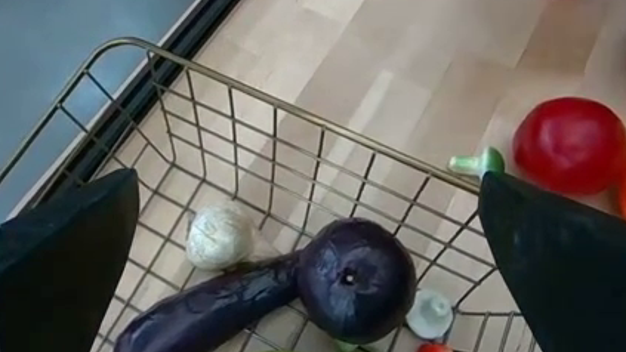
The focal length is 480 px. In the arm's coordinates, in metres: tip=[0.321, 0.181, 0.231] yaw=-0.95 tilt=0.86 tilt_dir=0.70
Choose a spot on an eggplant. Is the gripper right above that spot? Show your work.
Eggplant: at (357, 278)
Going straight down, the gripper lands at: (320, 298)
Error right in the picture: about 0.021 m
Error up in the picture: about 0.008 m
Picture right, in the arm's axes = (cos(yaw), sin(yaw)) = (cos(-0.95), sin(-0.95)) = (0.582, -0.813)
Picture up, in the arm's axes = (-sin(yaw), cos(yaw)) = (0.813, 0.582)
Move = error right * picture right + error up * picture up = 0.021 * (0.582, -0.813) + 0.008 * (0.813, 0.582) = (0.019, -0.012) m
Goal = tip + move = (0.321, 0.181) + (0.019, -0.012) = (0.340, 0.169) m
Distance to move = sqrt(0.019^2 + (-0.012)^2) = 0.022 m
Lined up (within 0.02 m)? 0.022 >= 0.02, so no
